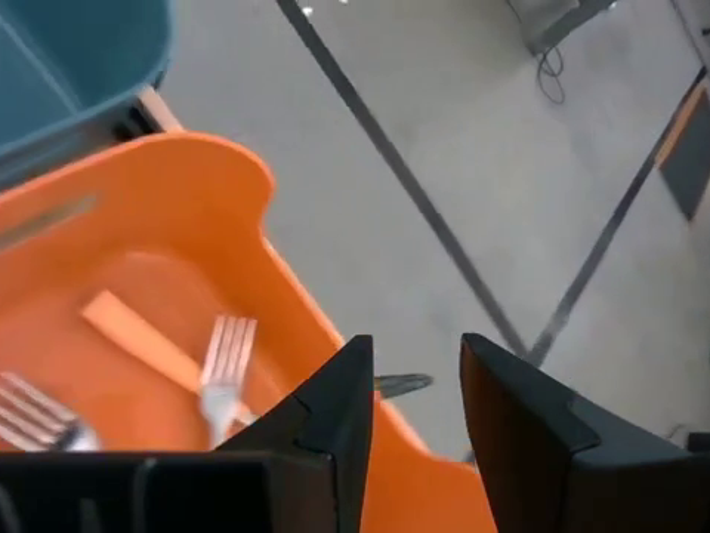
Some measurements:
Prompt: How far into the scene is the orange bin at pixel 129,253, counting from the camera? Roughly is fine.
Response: 29 cm

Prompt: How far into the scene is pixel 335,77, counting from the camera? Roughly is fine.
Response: 152 cm

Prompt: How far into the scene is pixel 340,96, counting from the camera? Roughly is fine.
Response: 151 cm

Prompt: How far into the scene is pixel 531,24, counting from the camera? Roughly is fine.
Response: 227 cm

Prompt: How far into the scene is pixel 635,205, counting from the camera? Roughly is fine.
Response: 244 cm

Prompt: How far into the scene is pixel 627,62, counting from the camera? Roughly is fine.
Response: 279 cm

